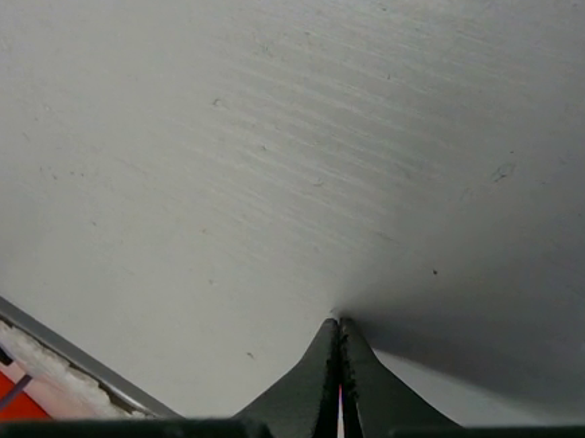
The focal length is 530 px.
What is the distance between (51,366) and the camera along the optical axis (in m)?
0.348

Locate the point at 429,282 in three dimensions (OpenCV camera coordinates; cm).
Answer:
(3.1, 1.4, 11.6)

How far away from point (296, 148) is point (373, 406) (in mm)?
57

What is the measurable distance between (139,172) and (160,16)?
5.5cm

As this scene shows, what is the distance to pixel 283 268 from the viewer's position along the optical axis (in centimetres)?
14.7

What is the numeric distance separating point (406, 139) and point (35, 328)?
328mm

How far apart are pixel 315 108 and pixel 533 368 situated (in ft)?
0.246

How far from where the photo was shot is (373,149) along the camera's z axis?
0.104m

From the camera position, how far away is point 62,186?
19.6 centimetres

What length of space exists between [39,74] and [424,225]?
0.389ft

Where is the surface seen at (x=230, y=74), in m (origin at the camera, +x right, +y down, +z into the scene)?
(-0.013, -0.030, 0.114)

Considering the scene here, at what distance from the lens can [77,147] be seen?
0.173 metres

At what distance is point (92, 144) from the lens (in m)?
0.166

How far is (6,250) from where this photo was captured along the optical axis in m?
0.285

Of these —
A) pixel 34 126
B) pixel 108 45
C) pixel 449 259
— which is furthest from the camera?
pixel 34 126

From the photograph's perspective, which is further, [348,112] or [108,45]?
[108,45]

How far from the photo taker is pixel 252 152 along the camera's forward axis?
0.411 feet

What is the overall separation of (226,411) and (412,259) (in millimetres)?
169

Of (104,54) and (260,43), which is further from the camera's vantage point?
(104,54)

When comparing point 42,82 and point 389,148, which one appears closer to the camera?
point 389,148

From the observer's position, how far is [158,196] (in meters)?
0.162

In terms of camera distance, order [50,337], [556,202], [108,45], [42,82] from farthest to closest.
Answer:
1. [50,337]
2. [42,82]
3. [108,45]
4. [556,202]

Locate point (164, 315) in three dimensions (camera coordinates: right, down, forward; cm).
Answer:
(-5.1, 3.9, 21.7)
